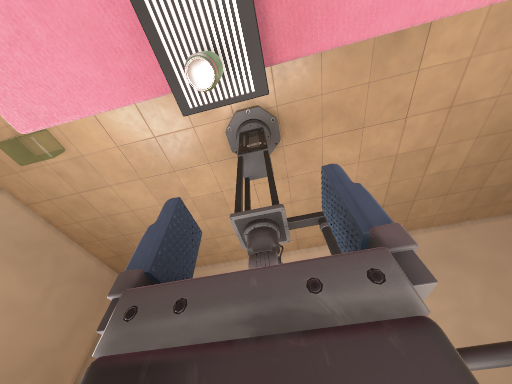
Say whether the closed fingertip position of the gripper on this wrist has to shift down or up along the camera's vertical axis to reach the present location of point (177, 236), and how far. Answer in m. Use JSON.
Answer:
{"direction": "down", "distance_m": 0.018}

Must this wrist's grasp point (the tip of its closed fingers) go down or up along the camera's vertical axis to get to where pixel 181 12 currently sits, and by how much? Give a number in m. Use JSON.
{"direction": "up", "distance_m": 0.344}

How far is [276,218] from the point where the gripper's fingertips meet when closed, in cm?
52.3

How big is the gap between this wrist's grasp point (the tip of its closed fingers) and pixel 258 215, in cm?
50.5

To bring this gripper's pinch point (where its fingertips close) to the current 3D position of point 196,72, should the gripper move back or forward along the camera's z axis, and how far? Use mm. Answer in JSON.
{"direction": "forward", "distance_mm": 185}

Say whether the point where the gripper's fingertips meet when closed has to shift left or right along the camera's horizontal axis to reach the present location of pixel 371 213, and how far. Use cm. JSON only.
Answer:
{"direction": "right", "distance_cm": 4.9}

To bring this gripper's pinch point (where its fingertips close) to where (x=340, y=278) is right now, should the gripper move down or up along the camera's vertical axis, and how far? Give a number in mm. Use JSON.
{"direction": "down", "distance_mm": 18}

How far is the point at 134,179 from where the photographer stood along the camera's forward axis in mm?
1590

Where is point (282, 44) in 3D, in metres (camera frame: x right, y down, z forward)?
(0.068, -0.379, 0.488)

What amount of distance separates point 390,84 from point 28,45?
65.12 inches

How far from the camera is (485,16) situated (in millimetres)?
1040

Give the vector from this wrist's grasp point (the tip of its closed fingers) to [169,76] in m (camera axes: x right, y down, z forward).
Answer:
(-0.190, -0.262, 0.287)

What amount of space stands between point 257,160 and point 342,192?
3.060 feet

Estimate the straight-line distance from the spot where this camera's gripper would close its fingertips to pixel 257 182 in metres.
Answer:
1.538

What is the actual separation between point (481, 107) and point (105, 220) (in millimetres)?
3247

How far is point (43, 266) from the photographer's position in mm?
1749

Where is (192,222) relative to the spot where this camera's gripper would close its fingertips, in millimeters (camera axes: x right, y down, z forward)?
(-44, 14, 3)

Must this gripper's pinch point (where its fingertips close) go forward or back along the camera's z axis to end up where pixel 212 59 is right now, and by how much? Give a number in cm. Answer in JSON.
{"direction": "forward", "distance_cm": 18.8}

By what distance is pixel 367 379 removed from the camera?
0.131 feet

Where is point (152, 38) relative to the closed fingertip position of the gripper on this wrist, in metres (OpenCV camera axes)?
(-0.205, -0.313, 0.246)
